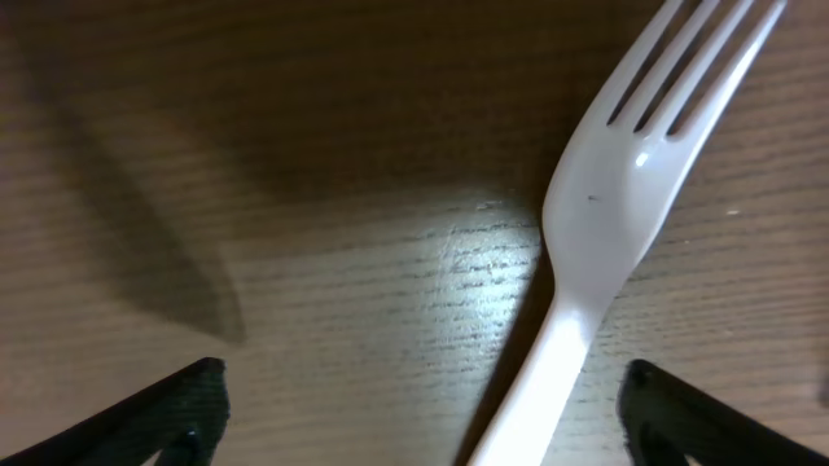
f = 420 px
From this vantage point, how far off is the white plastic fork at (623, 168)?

approximately 8.3 cm

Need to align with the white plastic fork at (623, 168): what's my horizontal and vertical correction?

right 4.2 cm, up 4.7 cm

